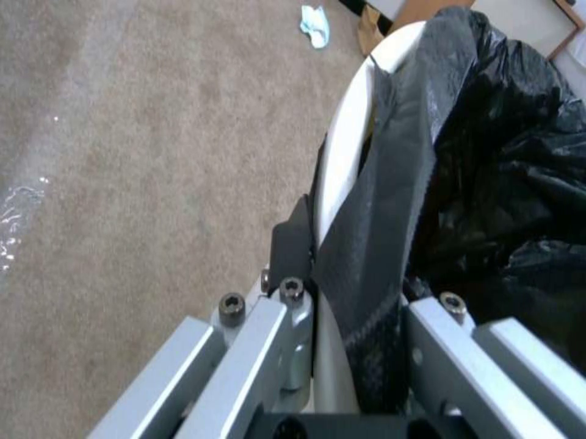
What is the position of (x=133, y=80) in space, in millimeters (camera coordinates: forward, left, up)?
(573, 309, 202)

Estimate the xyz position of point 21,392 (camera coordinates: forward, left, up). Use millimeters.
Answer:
(336, 309, -148)

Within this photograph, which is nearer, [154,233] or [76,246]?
[76,246]

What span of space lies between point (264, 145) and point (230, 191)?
0.451 feet

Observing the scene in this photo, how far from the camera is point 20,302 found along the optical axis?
0.365 meters

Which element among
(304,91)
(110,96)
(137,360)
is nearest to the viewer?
(137,360)

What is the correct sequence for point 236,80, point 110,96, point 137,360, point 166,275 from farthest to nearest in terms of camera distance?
point 236,80 > point 110,96 > point 166,275 > point 137,360

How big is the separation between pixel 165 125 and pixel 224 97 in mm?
159

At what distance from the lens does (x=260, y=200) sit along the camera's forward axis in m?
0.609

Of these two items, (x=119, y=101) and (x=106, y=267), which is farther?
(x=119, y=101)

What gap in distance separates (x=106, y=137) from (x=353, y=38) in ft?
3.045

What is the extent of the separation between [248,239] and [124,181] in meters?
0.221

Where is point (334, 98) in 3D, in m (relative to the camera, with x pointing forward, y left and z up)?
(0.894, -0.126, 0.273)

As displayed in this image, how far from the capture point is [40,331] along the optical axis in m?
0.364

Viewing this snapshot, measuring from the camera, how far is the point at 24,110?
0.456 metres

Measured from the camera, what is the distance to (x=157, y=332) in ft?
1.394

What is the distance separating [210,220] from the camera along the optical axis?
1.760 ft

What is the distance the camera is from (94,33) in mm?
573

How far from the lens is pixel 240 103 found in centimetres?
69.1

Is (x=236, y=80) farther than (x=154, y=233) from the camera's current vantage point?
Yes

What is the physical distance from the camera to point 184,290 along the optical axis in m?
0.467

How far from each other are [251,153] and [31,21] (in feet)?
1.387

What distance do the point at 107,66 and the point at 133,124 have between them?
0.112 m
